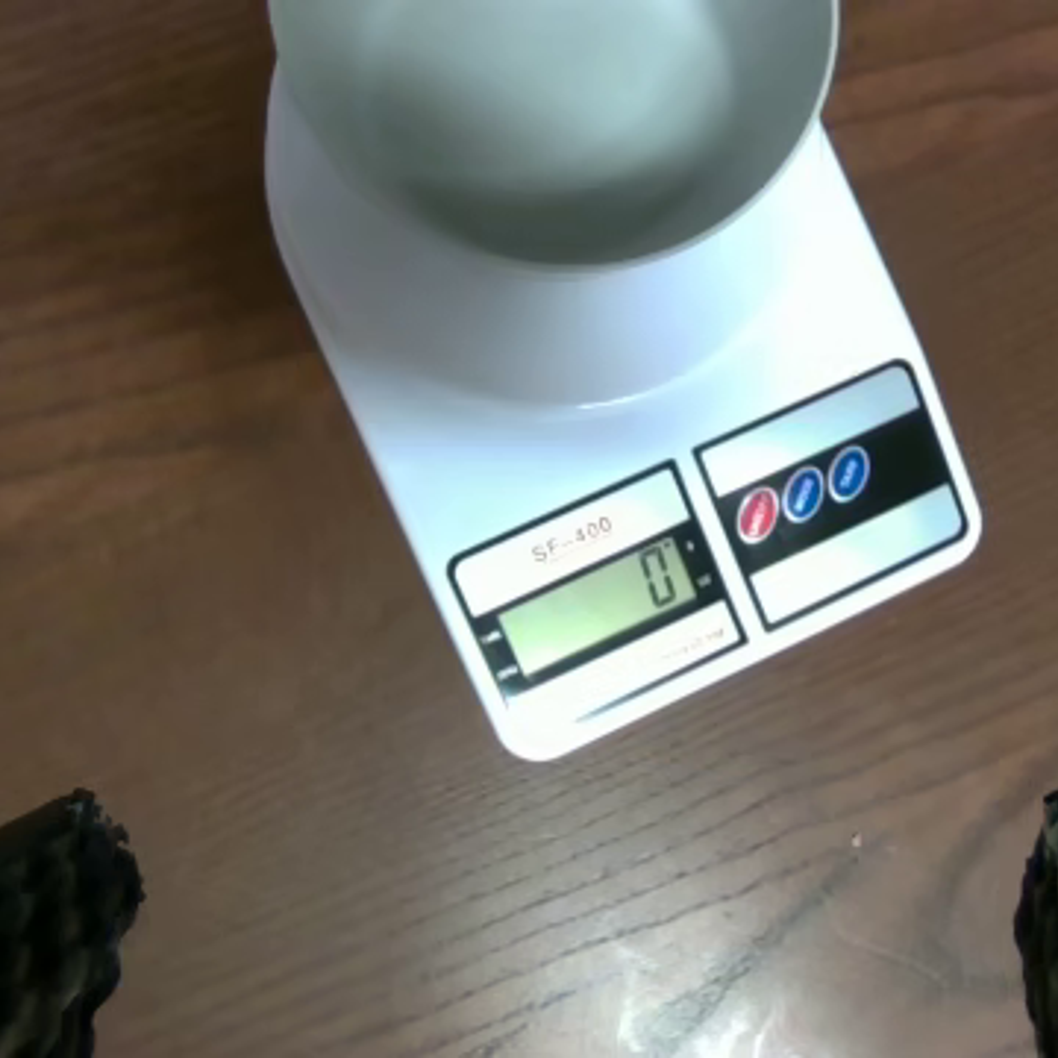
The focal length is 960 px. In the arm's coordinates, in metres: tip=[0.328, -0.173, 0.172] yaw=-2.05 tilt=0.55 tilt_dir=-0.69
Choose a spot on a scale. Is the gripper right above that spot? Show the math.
Scale: pixel (606, 442)
Spot straight below the gripper: (502, 705)
Gap right in the picture ≈ 0.027 m
Gap up in the picture ≈ 0.070 m
Picture right, in the arm's axes = (cos(yaw), sin(yaw)) = (cos(-2.05), sin(-2.05)) = (-0.461, -0.887)
Picture up, in the arm's axes = (-sin(yaw), cos(yaw)) = (0.887, -0.461)
Move = gap right × picture right + gap up × picture up = 0.027 × (-0.461, -0.887) + 0.070 × (0.887, -0.461) = (0.050, -0.056) m
Goal = tip + move = (0.328, -0.173) + (0.050, -0.056) = (0.378, -0.229) m
Distance to move = √(0.050² + (-0.056)²) = 0.075 m
Lined up (within 0.02 m)? 0.075 ≥ 0.02, so no
